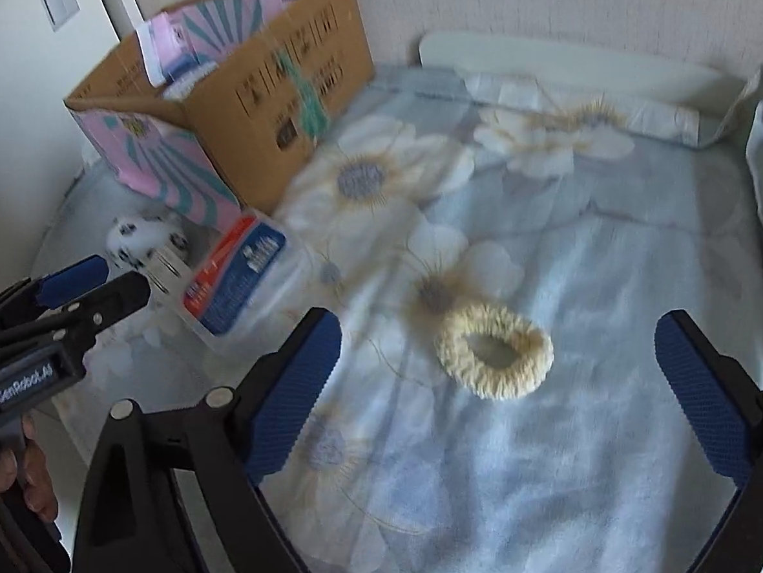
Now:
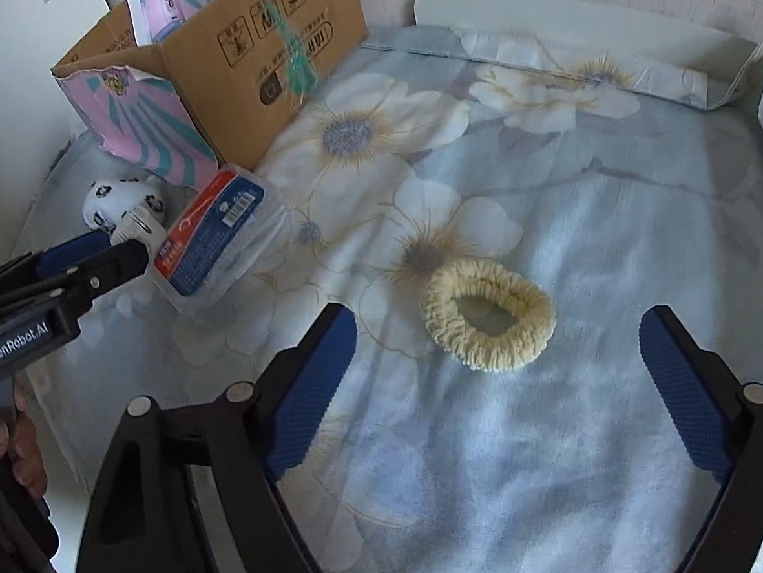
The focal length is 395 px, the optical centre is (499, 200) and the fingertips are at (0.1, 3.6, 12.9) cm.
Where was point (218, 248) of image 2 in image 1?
[246, 291]
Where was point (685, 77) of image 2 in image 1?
[678, 116]
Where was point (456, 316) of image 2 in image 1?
[466, 352]
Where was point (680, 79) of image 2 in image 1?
[673, 118]
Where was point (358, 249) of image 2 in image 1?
[376, 291]
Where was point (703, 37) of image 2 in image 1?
[695, 76]
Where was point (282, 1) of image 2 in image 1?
[294, 50]
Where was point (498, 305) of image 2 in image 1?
[503, 342]
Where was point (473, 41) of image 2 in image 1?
[477, 84]
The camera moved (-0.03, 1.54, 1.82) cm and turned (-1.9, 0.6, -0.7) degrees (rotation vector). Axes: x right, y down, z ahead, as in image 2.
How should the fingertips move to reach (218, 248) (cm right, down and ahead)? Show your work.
In image 1: (246, 291)
Lens distortion: too large to triangulate
Depth ≈ 14.5 cm
Right of the camera ≈ -12.8 cm
Down from the camera ≈ 2.1 cm
Offset = (right, down, depth) - fingertips = (-12.8, 2.1, 14.5) - (0.1, 3.6, 12.9) = (-12.9, -1.5, 1.6) cm
Between the fingers? no
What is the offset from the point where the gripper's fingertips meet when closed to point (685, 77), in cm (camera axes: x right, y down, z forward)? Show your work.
In image 1: (678, 116)
Lens distortion: too large to triangulate
Depth ≈ 22.7 cm
Right of the camera ≈ 12.1 cm
Down from the camera ≈ -8.0 cm
Offset = (right, down, depth) - fingertips = (12.1, -8.0, 22.7) - (0.1, 3.6, 12.9) = (12.0, -11.6, 9.8) cm
Between the fingers? no
